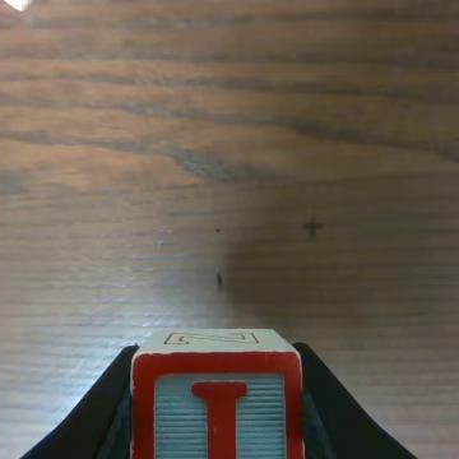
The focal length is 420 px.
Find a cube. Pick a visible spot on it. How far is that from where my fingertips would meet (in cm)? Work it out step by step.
Where the fingertips would meet: at (209, 379), depth ≈ 9.5 cm
Cube: at (216, 376), depth ≈ 7.2 cm
Forward = object depth − fingertip depth = 7.2 − 9.5 = -2.3 cm
Right of the fingertips ≈ 0.1 cm
Down from the fingertips ≈ -0.9 cm
Straight-line distance = √(forward² + right² + down²) = √((-2.3)² + 0.1² + (-0.9)²) = 2.5 cm
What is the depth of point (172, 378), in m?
0.07
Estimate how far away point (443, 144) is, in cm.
14.2
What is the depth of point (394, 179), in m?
0.14
